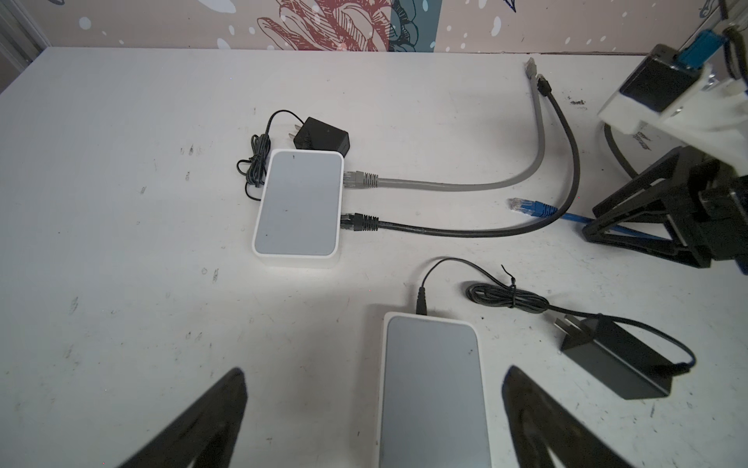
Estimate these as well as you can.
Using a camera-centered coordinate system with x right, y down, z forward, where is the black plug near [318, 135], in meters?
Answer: -0.058, -0.092, 0.279
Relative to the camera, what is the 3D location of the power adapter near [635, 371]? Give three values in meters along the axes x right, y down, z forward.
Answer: 0.173, 0.088, 0.172
